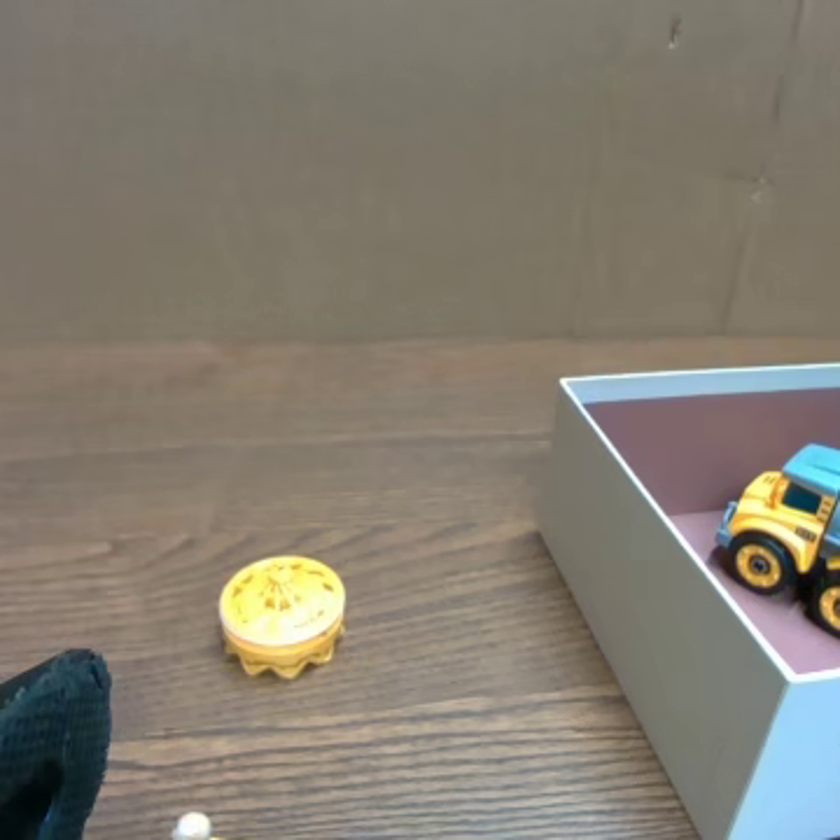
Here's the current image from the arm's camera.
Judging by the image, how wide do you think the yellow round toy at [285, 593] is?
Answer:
About 4.9 centimetres across.
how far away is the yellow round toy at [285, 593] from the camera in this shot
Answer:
Somewhere near 31.7 centimetres.
